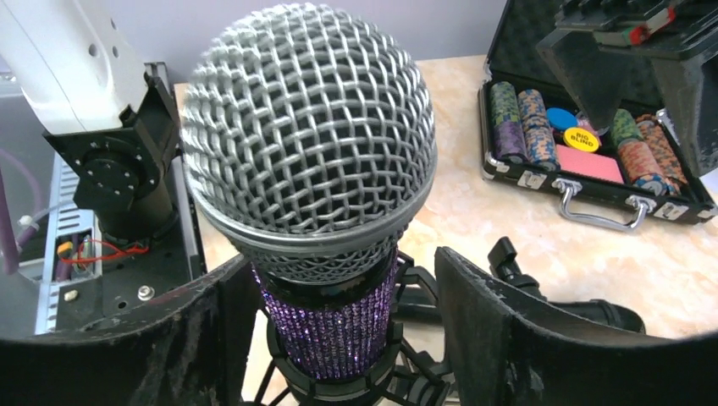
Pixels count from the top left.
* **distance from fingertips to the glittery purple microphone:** 0.090 m
